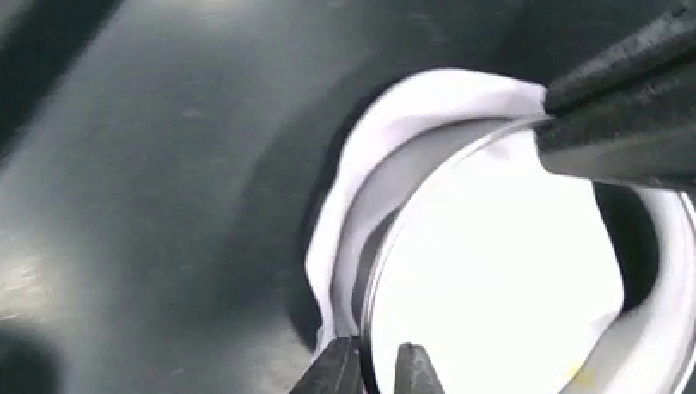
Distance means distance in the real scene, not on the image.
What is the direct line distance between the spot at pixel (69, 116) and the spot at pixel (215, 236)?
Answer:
0.039 metres.
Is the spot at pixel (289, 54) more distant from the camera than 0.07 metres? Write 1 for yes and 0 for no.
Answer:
1
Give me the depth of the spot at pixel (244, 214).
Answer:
0.170 metres.
